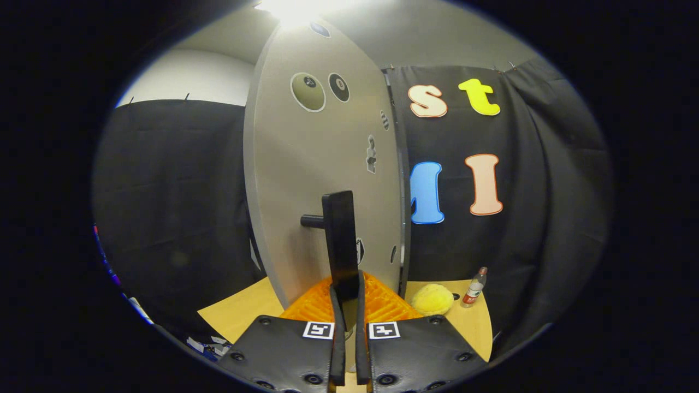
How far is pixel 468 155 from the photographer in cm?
63.9

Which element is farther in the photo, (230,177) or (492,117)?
(230,177)

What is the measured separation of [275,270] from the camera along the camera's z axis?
10.4 cm

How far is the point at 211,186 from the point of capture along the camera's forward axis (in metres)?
0.812

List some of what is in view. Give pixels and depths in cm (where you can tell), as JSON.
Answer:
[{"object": "yellow fluffy shoe", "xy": [432, 299], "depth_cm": 51.6}, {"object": "grey cabinet door", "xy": [321, 180]}, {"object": "light wooden tabletop", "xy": [240, 313], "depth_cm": 54.0}, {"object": "black vertical bar handle", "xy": [339, 246]}, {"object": "small plastic bottle", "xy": [473, 287], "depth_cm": 48.9}]

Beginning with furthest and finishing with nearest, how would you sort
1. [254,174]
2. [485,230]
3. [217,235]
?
1. [217,235]
2. [485,230]
3. [254,174]

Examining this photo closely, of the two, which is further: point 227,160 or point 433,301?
point 227,160

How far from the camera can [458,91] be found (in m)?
0.586

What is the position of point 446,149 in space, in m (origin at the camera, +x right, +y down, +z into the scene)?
(0.401, -0.270, 0.677)

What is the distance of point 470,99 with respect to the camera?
57.2 centimetres

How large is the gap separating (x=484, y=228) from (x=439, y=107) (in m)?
0.666

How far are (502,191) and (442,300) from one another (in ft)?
1.900

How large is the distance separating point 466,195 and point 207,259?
1467 millimetres

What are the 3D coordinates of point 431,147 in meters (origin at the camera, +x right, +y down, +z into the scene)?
(0.339, -0.283, 0.702)

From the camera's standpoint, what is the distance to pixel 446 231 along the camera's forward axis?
723 millimetres

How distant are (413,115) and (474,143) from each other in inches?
12.36

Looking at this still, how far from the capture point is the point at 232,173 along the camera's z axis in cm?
92.1

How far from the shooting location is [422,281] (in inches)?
30.00
